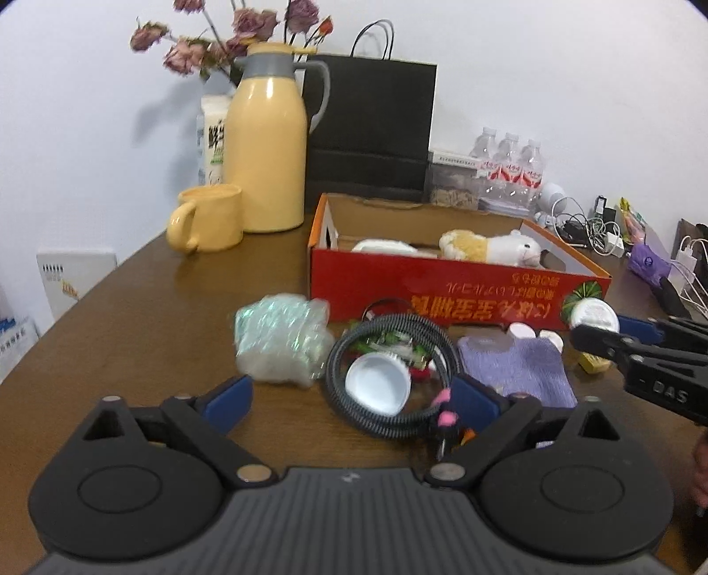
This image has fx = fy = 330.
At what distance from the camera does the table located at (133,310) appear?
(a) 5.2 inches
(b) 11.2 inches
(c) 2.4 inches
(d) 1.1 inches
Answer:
b
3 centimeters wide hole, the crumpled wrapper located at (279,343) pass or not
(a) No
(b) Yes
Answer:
a
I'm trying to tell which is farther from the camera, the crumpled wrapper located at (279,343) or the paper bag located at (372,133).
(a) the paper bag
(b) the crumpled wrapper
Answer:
a
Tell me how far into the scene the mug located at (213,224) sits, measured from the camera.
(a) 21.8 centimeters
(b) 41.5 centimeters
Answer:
b
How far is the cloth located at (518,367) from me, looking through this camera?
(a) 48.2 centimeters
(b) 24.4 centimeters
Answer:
b
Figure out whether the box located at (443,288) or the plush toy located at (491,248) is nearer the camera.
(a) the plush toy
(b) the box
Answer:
b
